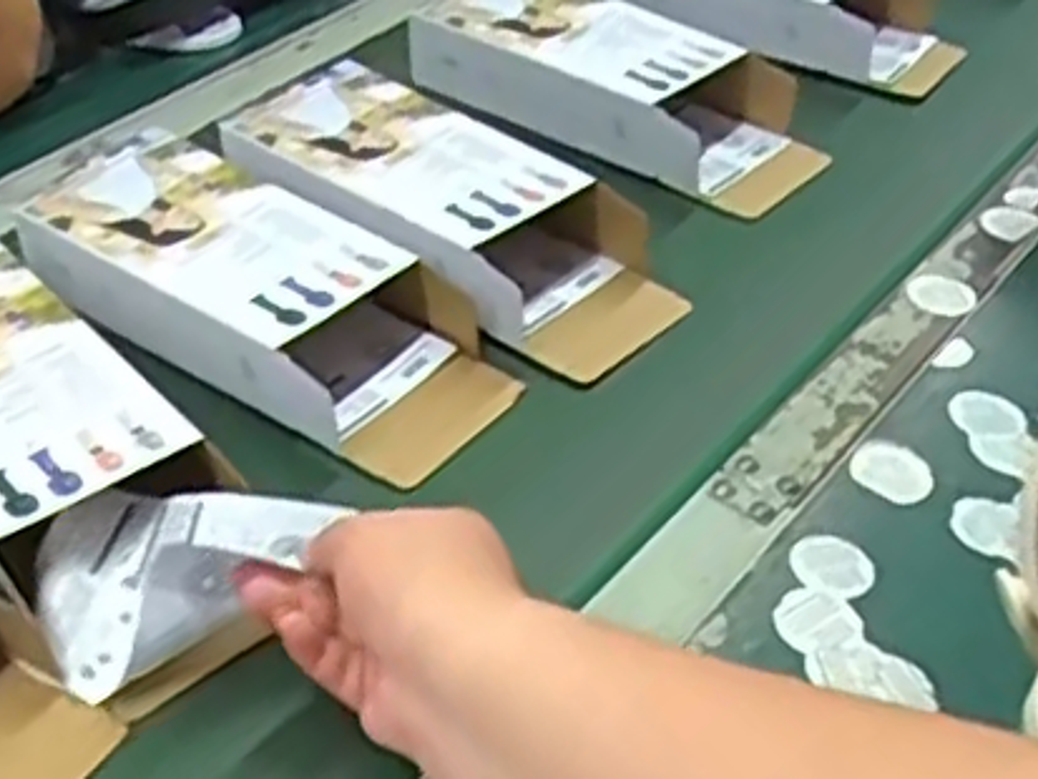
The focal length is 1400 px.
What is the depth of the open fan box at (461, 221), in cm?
73.4
